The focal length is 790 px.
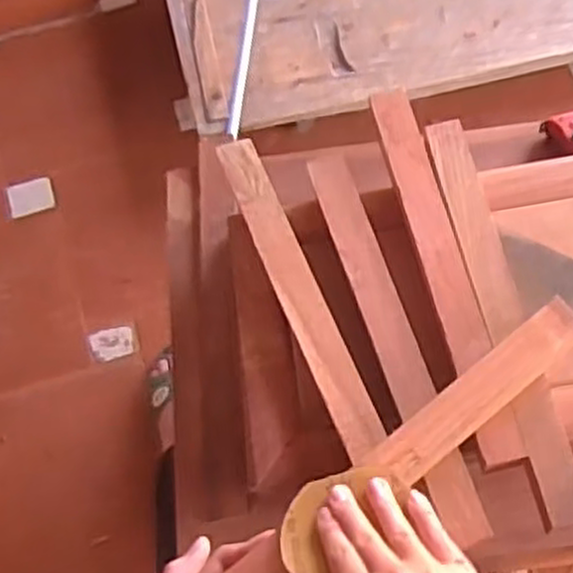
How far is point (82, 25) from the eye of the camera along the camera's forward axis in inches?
63.40

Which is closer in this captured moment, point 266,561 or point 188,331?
point 266,561

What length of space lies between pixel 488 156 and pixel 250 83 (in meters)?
0.625

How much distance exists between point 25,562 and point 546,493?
891 millimetres

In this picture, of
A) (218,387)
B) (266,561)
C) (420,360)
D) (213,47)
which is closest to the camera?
(266,561)

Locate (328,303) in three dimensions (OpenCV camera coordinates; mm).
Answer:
(34, 15, 621)

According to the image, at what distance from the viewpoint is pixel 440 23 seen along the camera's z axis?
131.9cm

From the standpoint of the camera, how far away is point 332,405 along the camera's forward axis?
0.581 meters

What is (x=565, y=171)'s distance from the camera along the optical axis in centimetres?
66.8

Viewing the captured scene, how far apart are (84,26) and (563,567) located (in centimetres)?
128.3

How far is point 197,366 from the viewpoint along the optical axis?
27.60 inches

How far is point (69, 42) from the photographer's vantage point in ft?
5.271

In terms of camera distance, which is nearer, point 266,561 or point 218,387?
point 266,561

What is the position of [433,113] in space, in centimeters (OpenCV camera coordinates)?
(25.6, -29.4, 137.2)

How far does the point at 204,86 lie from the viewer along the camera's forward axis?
1.326 meters

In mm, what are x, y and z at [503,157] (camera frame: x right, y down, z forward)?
(213, -126, 769)

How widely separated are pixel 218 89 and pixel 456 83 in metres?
0.375

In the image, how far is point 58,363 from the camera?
137.9 cm

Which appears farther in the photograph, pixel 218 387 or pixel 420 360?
pixel 218 387

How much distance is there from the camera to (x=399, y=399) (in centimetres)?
57.3

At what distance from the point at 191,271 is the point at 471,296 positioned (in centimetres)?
26.9

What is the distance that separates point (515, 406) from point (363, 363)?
0.118 m

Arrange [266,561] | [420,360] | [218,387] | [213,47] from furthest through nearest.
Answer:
[213,47] > [218,387] > [420,360] > [266,561]
